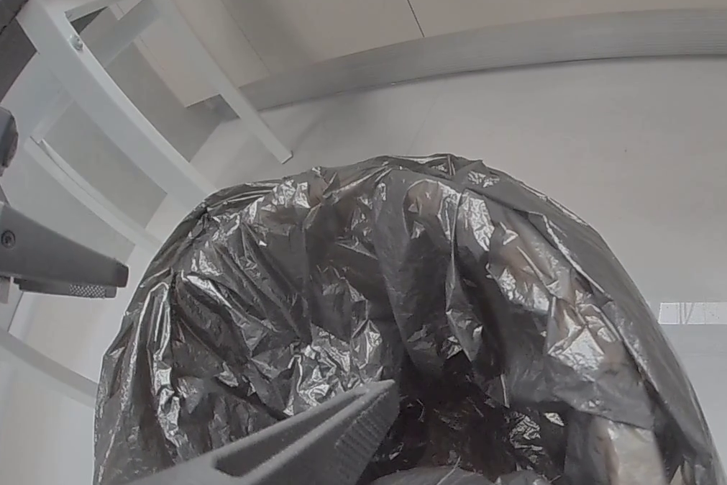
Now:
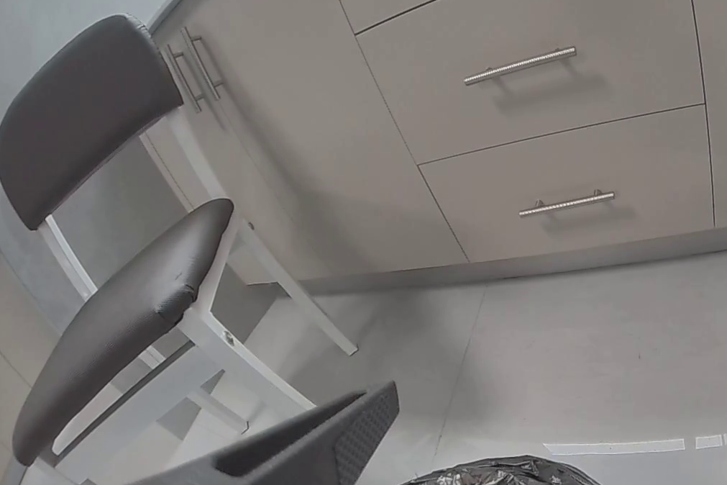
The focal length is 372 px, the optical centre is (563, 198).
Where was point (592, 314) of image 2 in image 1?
[569, 104]
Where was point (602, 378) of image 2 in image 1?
[574, 171]
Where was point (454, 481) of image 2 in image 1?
[289, 195]
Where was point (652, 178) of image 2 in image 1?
out of view
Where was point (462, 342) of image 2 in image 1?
[408, 137]
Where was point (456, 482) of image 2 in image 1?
[292, 195]
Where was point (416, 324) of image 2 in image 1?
[360, 124]
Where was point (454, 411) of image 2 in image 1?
hidden
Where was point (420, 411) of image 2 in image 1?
hidden
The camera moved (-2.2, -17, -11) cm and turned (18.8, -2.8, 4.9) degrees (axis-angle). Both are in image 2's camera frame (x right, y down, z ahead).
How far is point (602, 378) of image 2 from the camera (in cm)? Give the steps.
In image 1: (574, 171)
Lens distortion: too large to triangulate
Estimated depth ≈ 55.2 cm
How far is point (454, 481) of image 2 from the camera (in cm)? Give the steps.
In image 1: (289, 195)
Lens distortion: too large to triangulate
Estimated depth ≈ 24.5 cm
